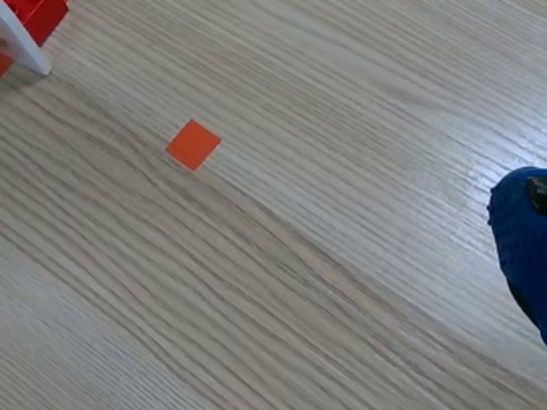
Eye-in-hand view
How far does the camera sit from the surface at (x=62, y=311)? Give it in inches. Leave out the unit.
11.4
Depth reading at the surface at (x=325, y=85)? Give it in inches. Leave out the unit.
11.9
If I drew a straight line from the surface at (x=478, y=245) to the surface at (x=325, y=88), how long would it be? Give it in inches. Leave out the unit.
4.0
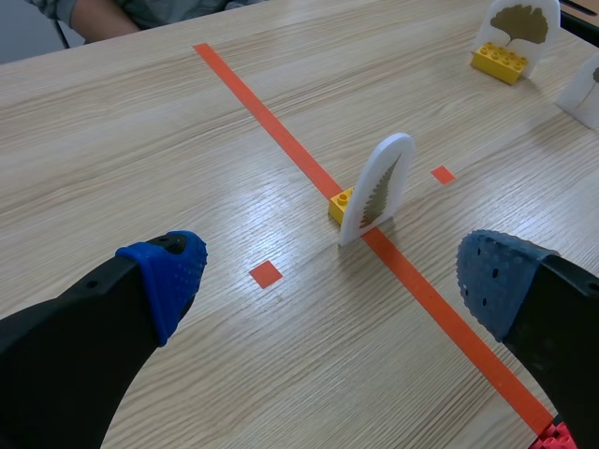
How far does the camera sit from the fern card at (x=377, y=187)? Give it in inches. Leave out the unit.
11.0
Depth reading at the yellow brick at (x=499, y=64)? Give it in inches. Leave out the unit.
19.0
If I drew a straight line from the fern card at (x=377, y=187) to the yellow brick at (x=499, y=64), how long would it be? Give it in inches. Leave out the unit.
13.6
